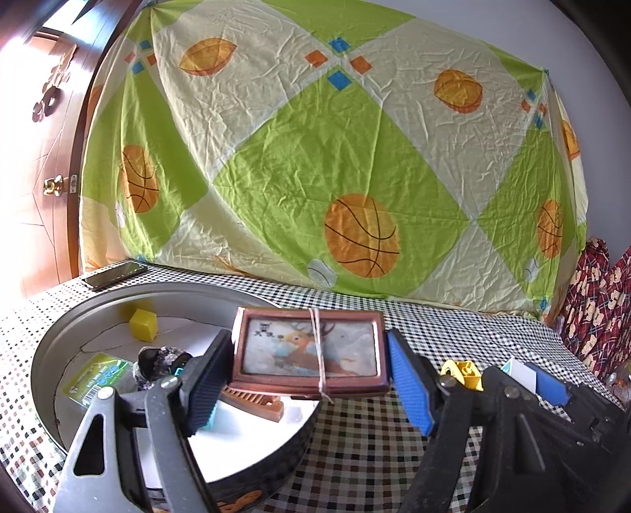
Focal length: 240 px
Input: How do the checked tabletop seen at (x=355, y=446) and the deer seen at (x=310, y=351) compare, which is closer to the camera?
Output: the deer
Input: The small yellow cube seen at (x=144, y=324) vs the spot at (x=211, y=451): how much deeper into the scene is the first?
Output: approx. 93 millimetres
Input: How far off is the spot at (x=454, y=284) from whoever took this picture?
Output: approx. 468 millimetres
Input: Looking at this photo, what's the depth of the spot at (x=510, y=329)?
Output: approx. 391 millimetres
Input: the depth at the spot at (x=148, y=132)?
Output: approx. 397 millimetres
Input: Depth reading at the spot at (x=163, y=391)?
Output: approx. 64 millimetres
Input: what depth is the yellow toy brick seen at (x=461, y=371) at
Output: approx. 221 millimetres
